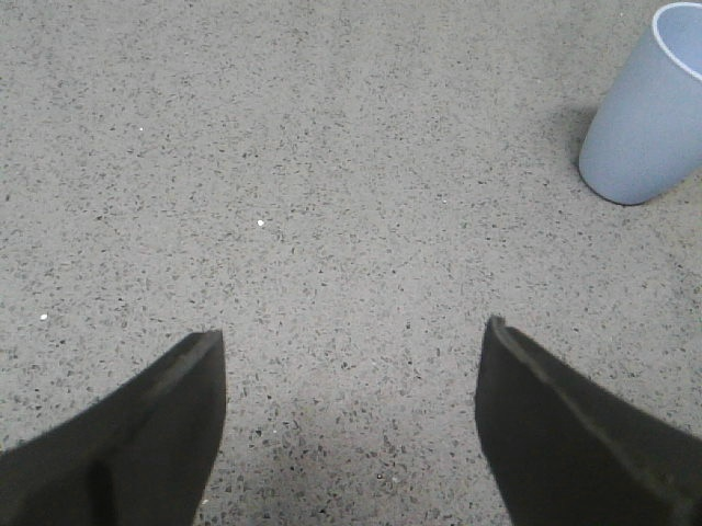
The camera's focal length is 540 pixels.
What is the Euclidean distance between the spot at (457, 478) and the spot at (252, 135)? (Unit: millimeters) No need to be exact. 225
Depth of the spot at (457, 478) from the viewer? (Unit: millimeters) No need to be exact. 245
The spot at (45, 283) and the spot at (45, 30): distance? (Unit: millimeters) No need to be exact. 194
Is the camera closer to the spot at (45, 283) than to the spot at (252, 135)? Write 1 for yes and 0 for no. 1
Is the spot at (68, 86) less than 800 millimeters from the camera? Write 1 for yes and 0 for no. 1
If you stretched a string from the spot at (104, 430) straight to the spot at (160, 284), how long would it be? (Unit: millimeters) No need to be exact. 209
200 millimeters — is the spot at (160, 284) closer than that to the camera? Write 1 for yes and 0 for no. 0
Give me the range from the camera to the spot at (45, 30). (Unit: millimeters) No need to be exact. 359
